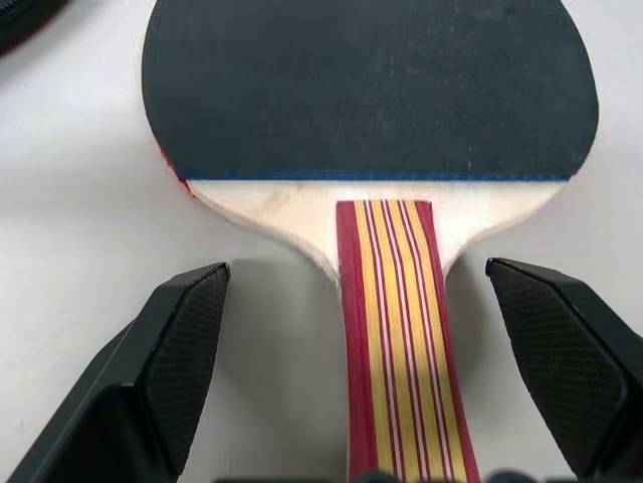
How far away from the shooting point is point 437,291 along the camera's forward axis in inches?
3.68

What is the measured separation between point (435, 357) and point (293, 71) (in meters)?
0.088

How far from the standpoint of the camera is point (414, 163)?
11.5 cm

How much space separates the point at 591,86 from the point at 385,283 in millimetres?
118

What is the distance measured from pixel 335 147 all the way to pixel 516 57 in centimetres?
7.4

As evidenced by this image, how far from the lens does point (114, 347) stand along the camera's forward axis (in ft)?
0.210

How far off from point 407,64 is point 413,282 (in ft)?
0.241

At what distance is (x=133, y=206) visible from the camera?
0.123 metres

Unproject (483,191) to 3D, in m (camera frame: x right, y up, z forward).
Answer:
(0.049, 0.014, 0.115)

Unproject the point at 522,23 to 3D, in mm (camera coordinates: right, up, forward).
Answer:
(73, 77, 138)

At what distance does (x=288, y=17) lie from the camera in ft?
0.415

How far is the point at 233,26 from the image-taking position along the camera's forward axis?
4.85 inches

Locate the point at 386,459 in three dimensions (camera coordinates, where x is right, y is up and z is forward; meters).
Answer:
(0.013, -0.041, 0.074)

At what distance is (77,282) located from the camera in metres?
0.112

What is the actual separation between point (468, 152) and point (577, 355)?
0.068 m

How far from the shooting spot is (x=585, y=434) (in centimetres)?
6.7

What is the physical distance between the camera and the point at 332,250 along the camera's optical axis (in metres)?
0.100

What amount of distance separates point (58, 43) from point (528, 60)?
0.158 m
